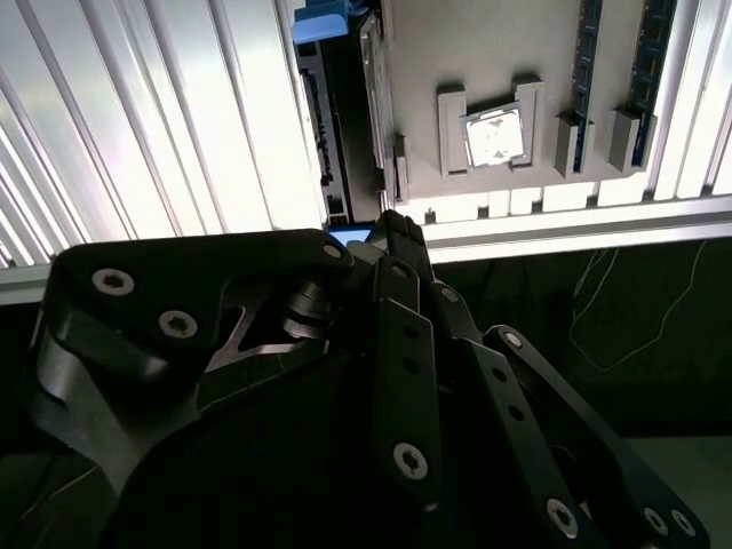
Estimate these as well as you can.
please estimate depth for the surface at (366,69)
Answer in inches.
5.8 in.
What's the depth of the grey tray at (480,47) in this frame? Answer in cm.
27.3 cm.
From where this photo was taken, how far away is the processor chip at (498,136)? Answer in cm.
28.9 cm.
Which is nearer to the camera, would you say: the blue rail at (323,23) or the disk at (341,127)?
The blue rail.
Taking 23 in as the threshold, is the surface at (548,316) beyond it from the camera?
Yes.
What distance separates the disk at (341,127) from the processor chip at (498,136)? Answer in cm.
16.7 cm.
